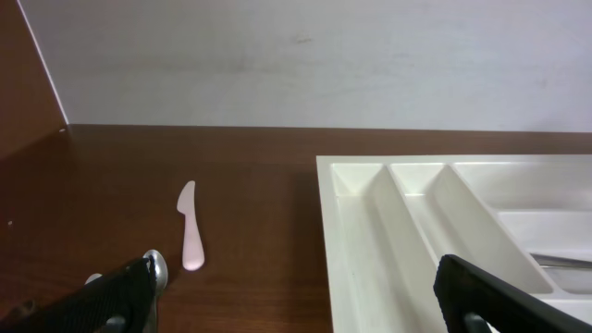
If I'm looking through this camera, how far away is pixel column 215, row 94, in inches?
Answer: about 23.6 in
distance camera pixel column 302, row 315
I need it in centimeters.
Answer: about 26.2 cm
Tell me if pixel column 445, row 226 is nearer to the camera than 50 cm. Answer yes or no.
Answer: yes
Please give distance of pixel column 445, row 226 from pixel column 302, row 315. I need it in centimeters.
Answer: about 21.1 cm
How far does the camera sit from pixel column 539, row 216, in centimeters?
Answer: about 30.8 cm
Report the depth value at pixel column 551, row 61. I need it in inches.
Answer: about 21.1 in
